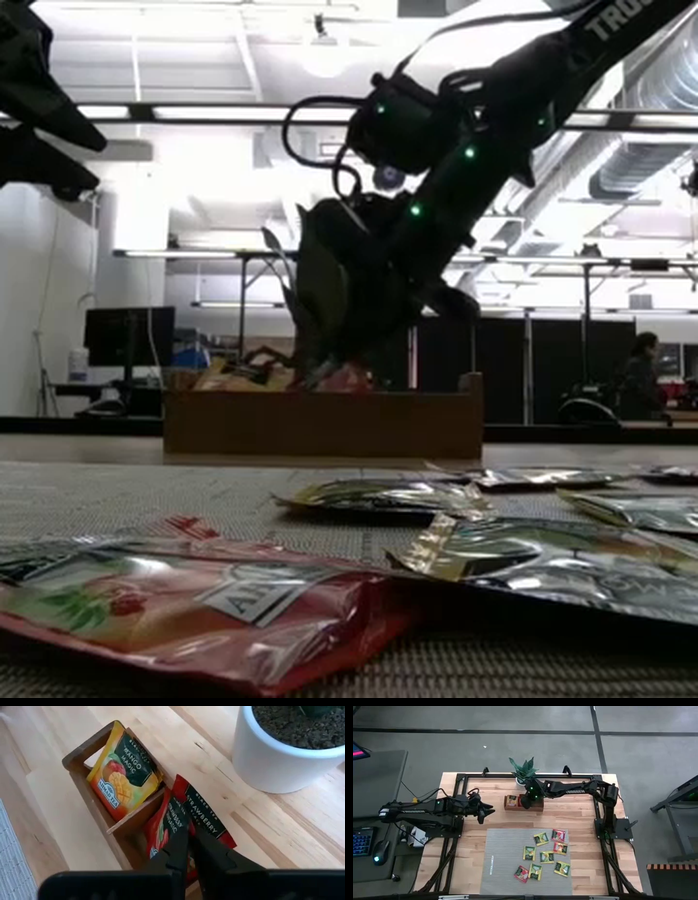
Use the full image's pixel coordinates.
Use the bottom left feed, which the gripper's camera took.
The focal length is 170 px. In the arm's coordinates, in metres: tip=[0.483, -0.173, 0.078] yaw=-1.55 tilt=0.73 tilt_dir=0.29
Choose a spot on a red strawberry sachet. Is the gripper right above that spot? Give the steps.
Red strawberry sachet: at (202, 816)
Where the gripper would land: (201, 845)
Gap right in the picture: about 0.008 m
Gap up in the picture: about 0.011 m
Picture right, in the arm's axes = (cos(yaw), sin(yaw)) = (cos(-1.55), sin(-1.55)) = (0.021, -1.000)
Picture up, in the arm's axes = (-sin(yaw), cos(yaw)) = (1.000, 0.021)
Move = gap right * picture right + gap up * picture up = 0.008 * (0.021, -1.000) + 0.011 * (1.000, 0.021) = (0.011, -0.008) m
Goal = tip + move = (0.483, -0.173) + (0.011, -0.008) = (0.494, -0.181) m
Length of the move = sqrt(0.011^2 + (-0.008)^2) = 0.014 m
Lined up (within 0.02 m)? 0.014 < 0.02, so yes
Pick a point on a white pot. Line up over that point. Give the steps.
White pot: at (292, 757)
Where the gripper would land: (201, 845)
Gap right in the picture: about 0.068 m
Gap up in the picture: about 0.049 m
Picture right, in the arm's axes = (cos(yaw), sin(yaw)) = (cos(-1.55), sin(-1.55)) = (0.021, -1.000)
Picture up, in the arm's axes = (-sin(yaw), cos(yaw)) = (1.000, 0.021)
Move = gap right * picture right + gap up * picture up = 0.068 * (0.021, -1.000) + 0.049 * (1.000, 0.021) = (0.050, -0.067) m
Goal = tip + move = (0.483, -0.173) + (0.050, -0.067) = (0.533, -0.240) m
Length of the move = sqrt(0.050^2 + (-0.067)^2) = 0.084 m
Lined up before the move (within 0.02 m)? 0.084 >= 0.02, so no
